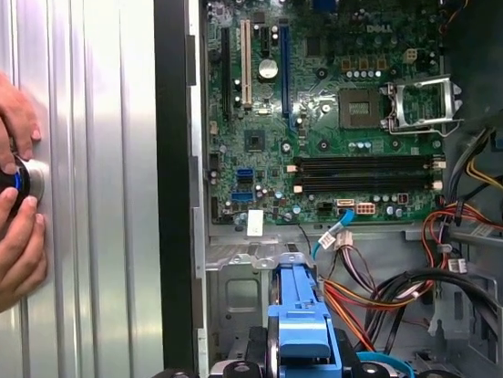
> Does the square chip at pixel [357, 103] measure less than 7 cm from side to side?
yep
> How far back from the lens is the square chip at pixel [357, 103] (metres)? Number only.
0.376
